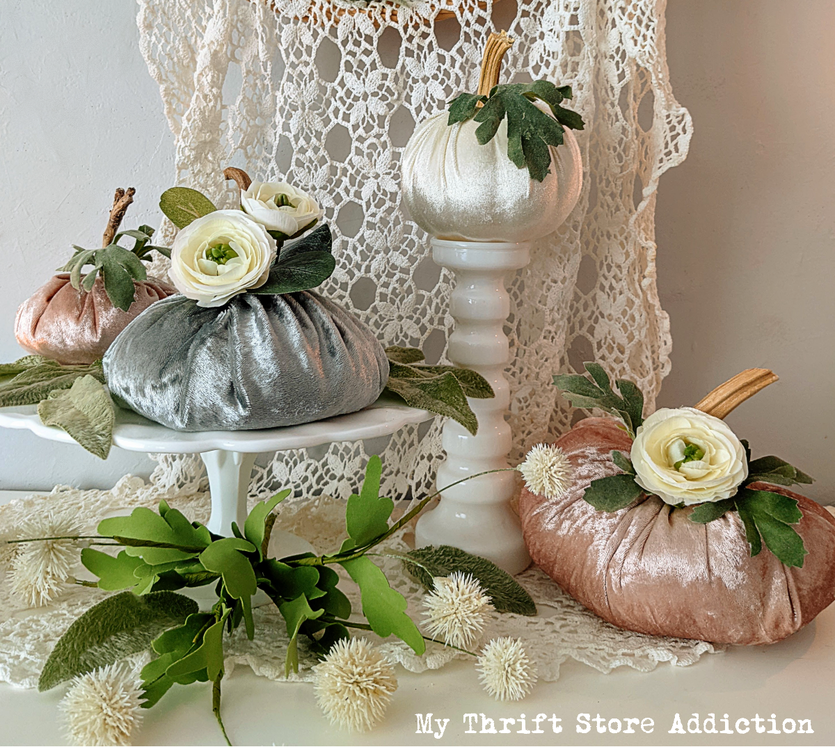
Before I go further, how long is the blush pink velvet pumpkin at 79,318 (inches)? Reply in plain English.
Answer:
It's 4.6 inches long.
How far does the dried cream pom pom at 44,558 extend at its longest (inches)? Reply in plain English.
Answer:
I'd guess 2.5 inches.
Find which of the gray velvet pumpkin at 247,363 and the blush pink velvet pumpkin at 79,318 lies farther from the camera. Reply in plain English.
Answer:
The blush pink velvet pumpkin.
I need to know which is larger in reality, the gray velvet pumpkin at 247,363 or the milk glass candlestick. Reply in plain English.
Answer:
The milk glass candlestick, by longest dimension.
